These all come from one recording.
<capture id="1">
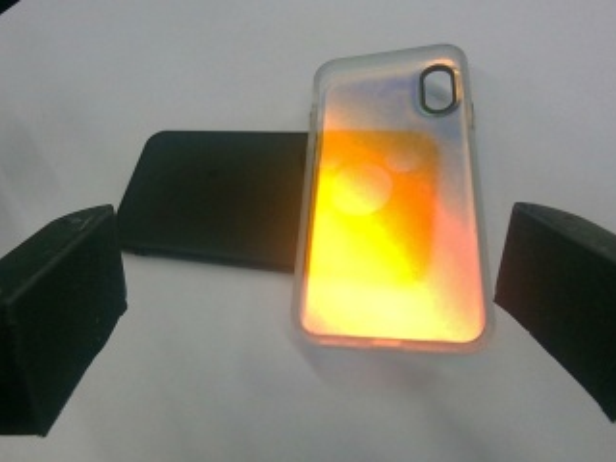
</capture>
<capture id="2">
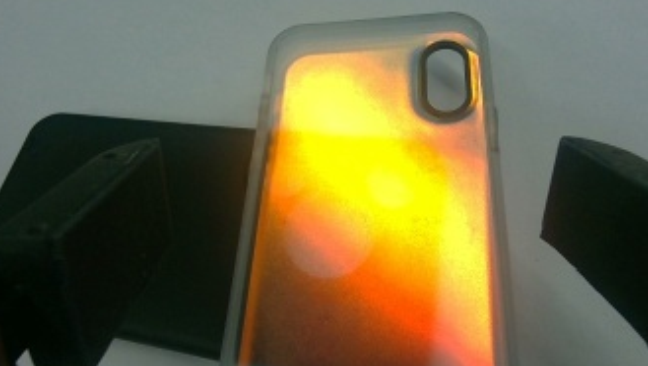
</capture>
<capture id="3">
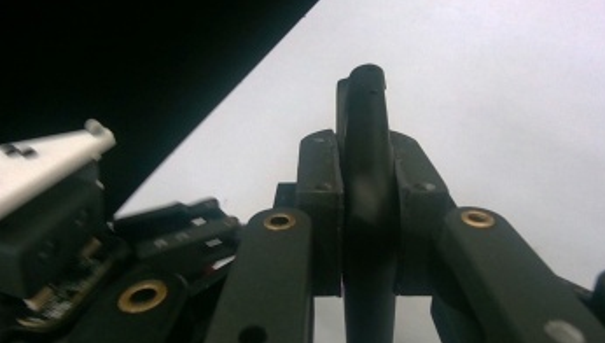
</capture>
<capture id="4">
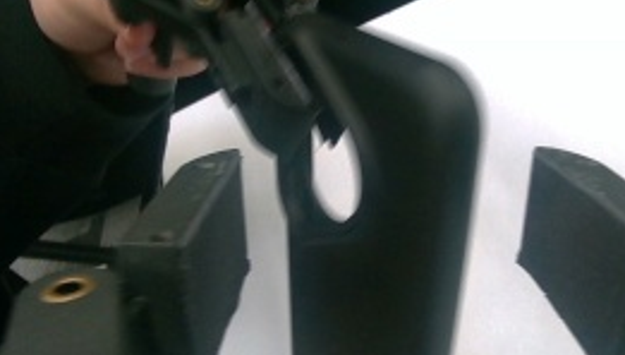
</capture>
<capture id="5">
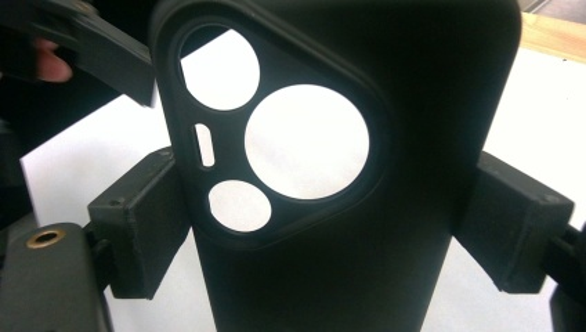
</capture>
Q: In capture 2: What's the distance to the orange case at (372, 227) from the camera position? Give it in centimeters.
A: The camera is 13.0cm from the orange case at (372, 227).
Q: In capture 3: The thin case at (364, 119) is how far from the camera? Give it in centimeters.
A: About 10.1cm.
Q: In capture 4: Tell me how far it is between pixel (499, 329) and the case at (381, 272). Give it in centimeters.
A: Approximately 15.2cm.
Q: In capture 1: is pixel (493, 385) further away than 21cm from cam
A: Nope
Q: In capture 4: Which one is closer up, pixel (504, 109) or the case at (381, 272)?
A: The case at (381, 272) sits closer.
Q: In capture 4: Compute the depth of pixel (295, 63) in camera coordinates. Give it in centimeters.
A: I'd estimate 14.6cm.
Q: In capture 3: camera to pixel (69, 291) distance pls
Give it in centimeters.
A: Close to 15.8cm.
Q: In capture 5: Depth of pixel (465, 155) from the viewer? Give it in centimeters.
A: 7.2cm, roughly.
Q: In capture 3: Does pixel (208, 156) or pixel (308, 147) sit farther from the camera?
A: The farther one is pixel (208, 156).
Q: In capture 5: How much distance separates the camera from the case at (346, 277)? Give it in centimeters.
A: Depth: 8.6cm.
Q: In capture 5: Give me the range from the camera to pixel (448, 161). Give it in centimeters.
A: It's 7.2cm away.
